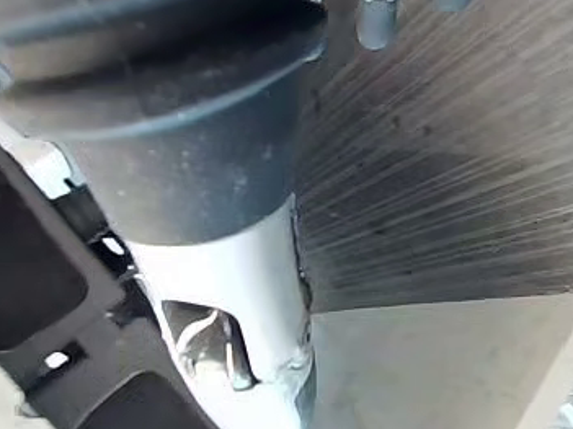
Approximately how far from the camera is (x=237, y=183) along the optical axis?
6.6 cm

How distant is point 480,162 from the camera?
0.813 m

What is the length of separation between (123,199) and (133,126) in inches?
0.62

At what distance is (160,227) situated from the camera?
0.069m

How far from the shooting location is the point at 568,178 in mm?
721

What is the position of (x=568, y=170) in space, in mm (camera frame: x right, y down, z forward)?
(409, -65, 714)

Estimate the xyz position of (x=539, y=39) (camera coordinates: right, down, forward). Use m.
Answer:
(0.332, -0.230, 0.637)

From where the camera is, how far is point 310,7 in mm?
62

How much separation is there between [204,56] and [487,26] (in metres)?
0.731

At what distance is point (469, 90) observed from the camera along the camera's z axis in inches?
29.64

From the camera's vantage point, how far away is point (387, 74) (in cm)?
85.1

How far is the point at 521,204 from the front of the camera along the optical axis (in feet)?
2.635

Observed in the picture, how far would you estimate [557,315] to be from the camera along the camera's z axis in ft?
2.901

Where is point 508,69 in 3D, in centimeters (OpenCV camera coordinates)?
(31.4, -20.6, 68.9)

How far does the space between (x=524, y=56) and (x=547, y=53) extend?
29 mm
